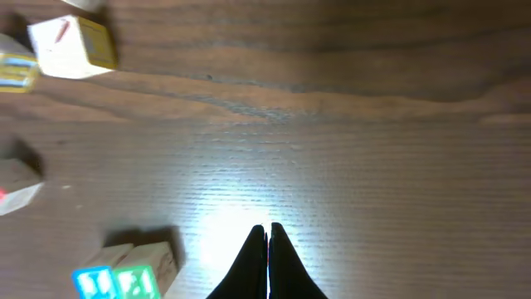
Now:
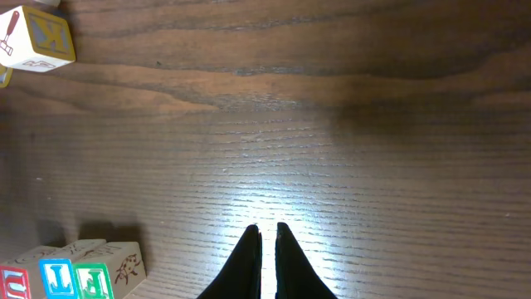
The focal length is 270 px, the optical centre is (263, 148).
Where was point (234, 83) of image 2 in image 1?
[285, 98]
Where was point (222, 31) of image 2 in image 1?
[276, 51]
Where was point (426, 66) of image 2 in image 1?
[449, 92]
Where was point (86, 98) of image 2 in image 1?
[127, 106]
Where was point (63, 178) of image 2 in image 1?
[96, 185]
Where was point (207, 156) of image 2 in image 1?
[256, 163]
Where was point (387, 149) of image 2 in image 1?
[415, 157]
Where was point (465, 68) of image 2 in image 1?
[477, 95]
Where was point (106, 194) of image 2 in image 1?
[147, 200]
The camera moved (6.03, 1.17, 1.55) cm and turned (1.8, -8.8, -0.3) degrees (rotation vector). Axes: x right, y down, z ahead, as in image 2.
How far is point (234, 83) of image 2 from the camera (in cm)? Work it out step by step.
Same point in image 1: (285, 98)
Lens distortion: small
With the camera's turn undone = (285, 98) rotated by (-1.8, 8.8, 0.3) degrees = (328, 106)
Parallax in x = 328 - 234 = 94 px
Pixels from centre = 328 - 263 = 65 px
Depth = (focal length * move right - pixels from centre * move ahead) / parallax = (270 * 6.03 - 65 * 1.55) / 94 = (1628.1 - 100.75) / 94 = 1527.35 / 94 = 16.2 cm
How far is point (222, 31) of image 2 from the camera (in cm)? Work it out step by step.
Same point in image 1: (276, 51)
Lens distortion: small
With the camera's turn undone = (276, 51) rotated by (-1.8, 8.8, 0.3) degrees = (318, 59)
Parallax in x = 318 - 222 = 96 px
Pixels from centre = 318 - 263 = 55 px
Depth = (focal length * move right - pixels from centre * move ahead) / parallax = (270 * 6.03 - 55 * 1.55) / 96 = (1628.1 - 85.25) / 96 = 1542.85 / 96 = 16.1 cm
